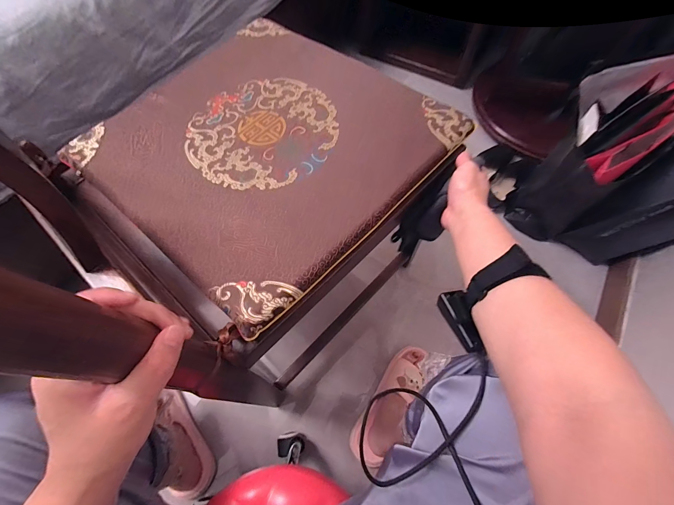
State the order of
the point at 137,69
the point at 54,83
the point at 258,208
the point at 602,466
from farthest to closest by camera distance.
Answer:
the point at 137,69
the point at 54,83
the point at 258,208
the point at 602,466

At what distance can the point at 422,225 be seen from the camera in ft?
1.537

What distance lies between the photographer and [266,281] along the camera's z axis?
12.95 inches

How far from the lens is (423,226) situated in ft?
1.539

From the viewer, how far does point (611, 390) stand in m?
0.180

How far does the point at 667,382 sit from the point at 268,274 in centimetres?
76.1

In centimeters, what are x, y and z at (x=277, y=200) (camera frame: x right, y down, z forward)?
(-7.8, -6.8, 38.0)

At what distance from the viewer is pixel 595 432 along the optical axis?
0.169m

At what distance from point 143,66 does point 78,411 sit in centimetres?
75.7

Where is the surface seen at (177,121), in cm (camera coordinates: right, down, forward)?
(-25.6, -21.1, 46.6)

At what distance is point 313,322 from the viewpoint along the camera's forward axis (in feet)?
2.538

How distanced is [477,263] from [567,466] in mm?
174

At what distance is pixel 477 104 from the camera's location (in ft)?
3.620

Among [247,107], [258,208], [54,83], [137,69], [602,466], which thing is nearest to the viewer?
[602,466]

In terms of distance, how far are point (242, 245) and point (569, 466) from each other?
1.105ft

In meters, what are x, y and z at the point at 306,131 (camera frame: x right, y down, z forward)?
(-0.045, -0.180, 0.431)

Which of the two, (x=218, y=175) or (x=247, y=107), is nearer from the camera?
(x=218, y=175)

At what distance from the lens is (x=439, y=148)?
1.358ft

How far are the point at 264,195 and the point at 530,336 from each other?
32.5cm

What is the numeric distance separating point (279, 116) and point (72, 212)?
0.298 meters

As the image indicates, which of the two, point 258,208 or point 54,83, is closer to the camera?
point 258,208

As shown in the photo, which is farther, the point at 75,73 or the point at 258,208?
the point at 75,73

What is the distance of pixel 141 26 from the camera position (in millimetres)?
627
